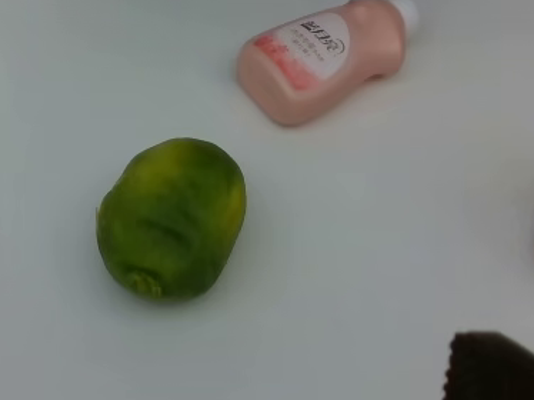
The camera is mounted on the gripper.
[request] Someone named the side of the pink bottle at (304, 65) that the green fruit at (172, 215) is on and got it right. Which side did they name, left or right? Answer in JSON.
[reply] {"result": "left"}
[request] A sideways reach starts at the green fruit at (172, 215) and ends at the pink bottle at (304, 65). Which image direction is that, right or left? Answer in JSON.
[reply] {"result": "right"}
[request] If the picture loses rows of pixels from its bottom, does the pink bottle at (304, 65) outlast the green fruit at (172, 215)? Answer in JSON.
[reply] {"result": "yes"}
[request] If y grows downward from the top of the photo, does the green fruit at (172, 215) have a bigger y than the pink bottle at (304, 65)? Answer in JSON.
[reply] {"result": "yes"}
